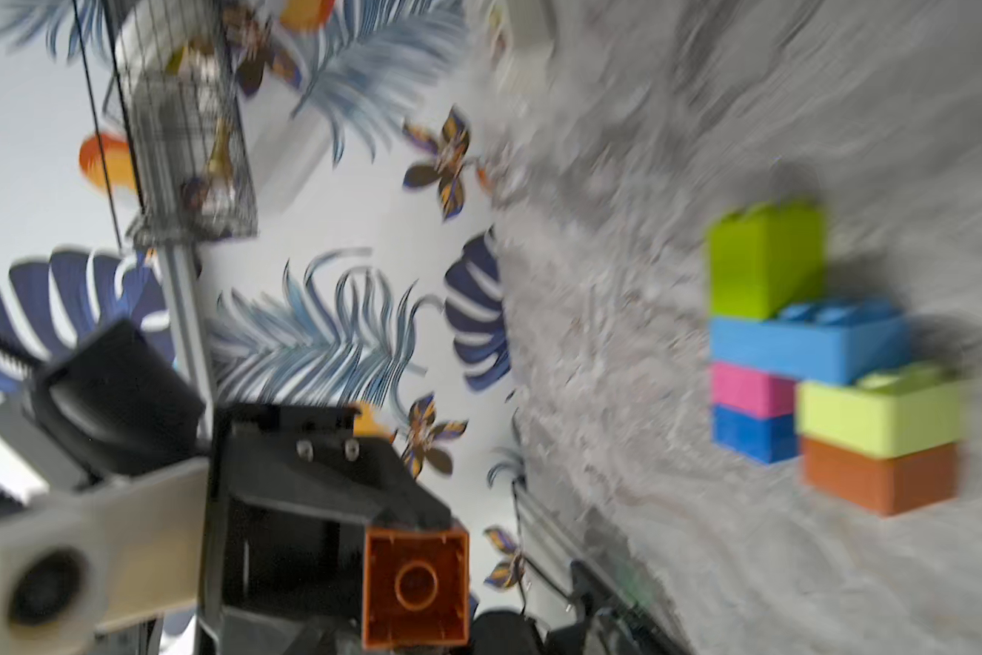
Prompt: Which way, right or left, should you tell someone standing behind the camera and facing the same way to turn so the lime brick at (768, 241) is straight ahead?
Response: right

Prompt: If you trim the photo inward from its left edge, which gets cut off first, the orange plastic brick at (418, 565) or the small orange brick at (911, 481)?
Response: the orange plastic brick

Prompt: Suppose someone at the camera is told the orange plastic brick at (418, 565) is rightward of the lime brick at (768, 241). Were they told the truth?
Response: no

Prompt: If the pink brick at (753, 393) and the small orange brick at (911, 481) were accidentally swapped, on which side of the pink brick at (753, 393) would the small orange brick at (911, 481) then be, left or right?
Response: left

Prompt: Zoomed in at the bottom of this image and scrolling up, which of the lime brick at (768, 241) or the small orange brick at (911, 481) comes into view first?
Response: the small orange brick

